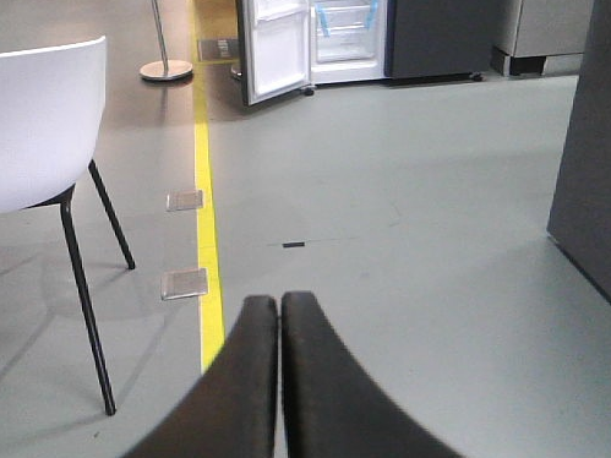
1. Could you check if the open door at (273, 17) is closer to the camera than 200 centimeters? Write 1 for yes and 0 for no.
0
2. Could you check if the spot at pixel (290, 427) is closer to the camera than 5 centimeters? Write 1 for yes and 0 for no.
0
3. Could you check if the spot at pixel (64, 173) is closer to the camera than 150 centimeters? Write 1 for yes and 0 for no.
1
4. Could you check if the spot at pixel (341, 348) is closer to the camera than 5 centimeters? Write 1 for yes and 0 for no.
0
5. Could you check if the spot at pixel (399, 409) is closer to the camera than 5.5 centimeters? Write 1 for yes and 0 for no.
0
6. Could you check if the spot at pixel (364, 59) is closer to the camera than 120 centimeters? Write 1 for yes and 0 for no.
0
